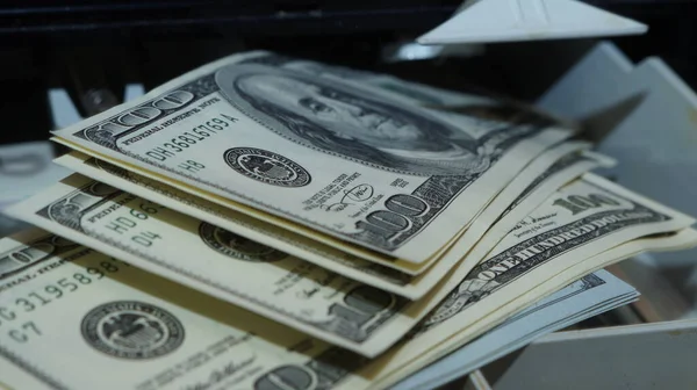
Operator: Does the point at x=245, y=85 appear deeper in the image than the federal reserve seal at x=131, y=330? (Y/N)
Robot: Y
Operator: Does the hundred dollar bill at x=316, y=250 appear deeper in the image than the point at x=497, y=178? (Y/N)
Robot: N
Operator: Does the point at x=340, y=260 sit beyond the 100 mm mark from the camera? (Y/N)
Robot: Y
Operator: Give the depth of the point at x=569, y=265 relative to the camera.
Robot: 8.5 in
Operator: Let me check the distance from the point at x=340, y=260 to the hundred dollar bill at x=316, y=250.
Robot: 0.2 in
